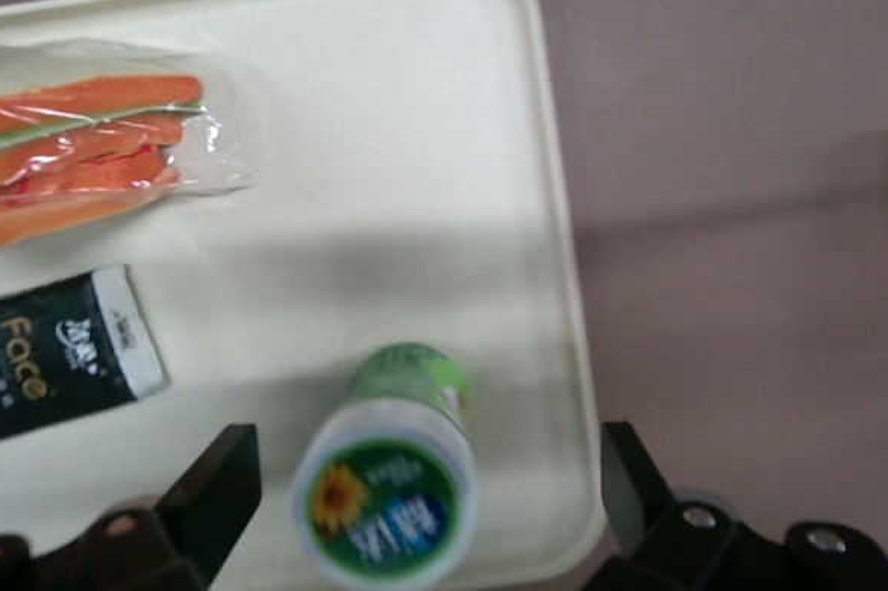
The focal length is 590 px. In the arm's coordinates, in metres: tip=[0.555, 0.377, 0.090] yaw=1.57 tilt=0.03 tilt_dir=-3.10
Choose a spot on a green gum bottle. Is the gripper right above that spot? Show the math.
Green gum bottle: pixel (390, 470)
Where the gripper would land: (436, 418)
Error right in the image ≈ -0.012 m
Error up in the image ≈ -0.013 m
Image right, in the arm's axes = (cos(yaw), sin(yaw)) = (cos(1.57), sin(1.57)) = (0.001, 1.000)
Image up, in the arm's axes = (-sin(yaw), cos(yaw)) = (-1.000, 0.001)
Move = error right × image right + error up × image up = -0.012 × (0.001, 1.000) + (-0.013) × (-1.000, 0.001) = (0.013, -0.012) m
Target = tip + move = (0.555, 0.377) + (0.013, -0.012) = (0.568, 0.365) m
Distance to move = √(0.013² + (-0.012)²) = 0.018 m
Lined up (within 0.02 m)? 0.018 < 0.02, so yes
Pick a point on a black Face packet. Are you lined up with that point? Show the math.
Black Face packet: pixel (64, 353)
Where the gripper would land: (436, 418)
Error right in the image ≈ -0.142 m
Error up in the image ≈ 0.003 m
Image right, in the arm's axes = (cos(yaw), sin(yaw)) = (cos(1.57), sin(1.57)) = (0.001, 1.000)
Image up, in the arm's axes = (-sin(yaw), cos(yaw)) = (-1.000, 0.001)
Move = error right × image right + error up × image up = -0.142 × (0.001, 1.000) + 0.003 × (-1.000, 0.001) = (-0.003, -0.142) m
Target = tip + move = (0.555, 0.377) + (-0.003, -0.142) = (0.552, 0.235) m
Distance to move = √((-0.003)² + (-0.142)²) = 0.142 m
Lined up (within 0.02 m)? 0.142 ≥ 0.02, so no
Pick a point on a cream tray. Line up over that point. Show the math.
Cream tray: pixel (403, 123)
Where the gripper would land: (436, 418)
Error right in the image ≈ -0.017 m
Error up in the image ≈ 0.088 m
Image right, in the arm's axes = (cos(yaw), sin(yaw)) = (cos(1.57), sin(1.57)) = (0.001, 1.000)
Image up, in the arm's axes = (-sin(yaw), cos(yaw)) = (-1.000, 0.001)
Move = error right × image right + error up × image up = -0.017 × (0.001, 1.000) + 0.088 × (-1.000, 0.001) = (-0.088, -0.017) m
Target = tip + move = (0.555, 0.377) + (-0.088, -0.017) = (0.467, 0.360) m
Distance to move = √((-0.088)² + (-0.017)²) = 0.090 m
Lined up before moving (within 0.02 m)? 0.090 ≥ 0.02, so no
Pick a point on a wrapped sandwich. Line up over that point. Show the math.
Wrapped sandwich: pixel (96, 150)
Where the gripper would land: (436, 418)
Error right in the image ≈ -0.115 m
Error up in the image ≈ 0.077 m
Image right, in the arm's axes = (cos(yaw), sin(yaw)) = (cos(1.57), sin(1.57)) = (0.001, 1.000)
Image up, in the arm's axes = (-sin(yaw), cos(yaw)) = (-1.000, 0.001)
Move = error right × image right + error up × image up = -0.115 × (0.001, 1.000) + 0.077 × (-1.000, 0.001) = (-0.077, -0.115) m
Target = tip + move = (0.555, 0.377) + (-0.077, -0.115) = (0.478, 0.262) m
Distance to move = √((-0.077)² + (-0.115)²) = 0.138 m
Lined up before moving (within 0.02 m)? 0.138 ≥ 0.02, so no
